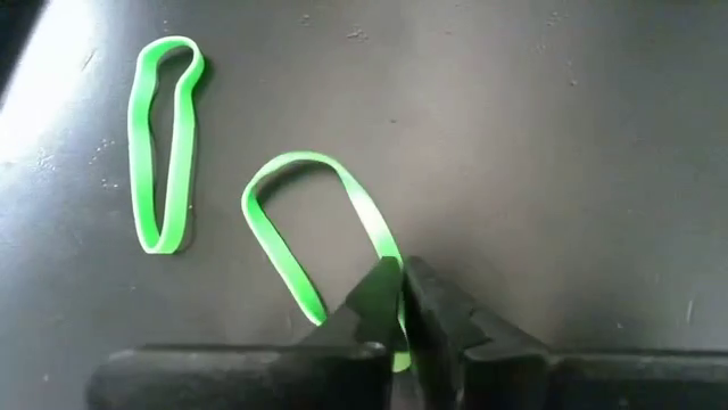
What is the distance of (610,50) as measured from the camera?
0.10 metres

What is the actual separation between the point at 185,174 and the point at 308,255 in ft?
0.16

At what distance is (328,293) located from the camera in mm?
107

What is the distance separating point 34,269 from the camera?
0.408ft

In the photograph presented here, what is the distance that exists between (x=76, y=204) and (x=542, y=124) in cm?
15.4

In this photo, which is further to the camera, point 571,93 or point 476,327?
point 571,93

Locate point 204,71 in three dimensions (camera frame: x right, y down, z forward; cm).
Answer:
(-5.6, -4.7, 12.6)

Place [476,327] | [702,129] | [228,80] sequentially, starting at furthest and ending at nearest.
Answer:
1. [228,80]
2. [702,129]
3. [476,327]

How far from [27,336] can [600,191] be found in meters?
0.18

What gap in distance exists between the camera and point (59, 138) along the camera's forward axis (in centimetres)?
13.1

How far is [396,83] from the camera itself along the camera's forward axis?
114mm

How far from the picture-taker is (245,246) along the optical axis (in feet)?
0.37

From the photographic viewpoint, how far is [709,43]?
0.332 feet

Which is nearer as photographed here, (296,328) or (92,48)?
(296,328)

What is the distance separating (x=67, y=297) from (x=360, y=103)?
0.379ft

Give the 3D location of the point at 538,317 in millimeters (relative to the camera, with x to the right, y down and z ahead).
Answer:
(46, 29, 98)

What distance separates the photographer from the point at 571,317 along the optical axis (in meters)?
0.10
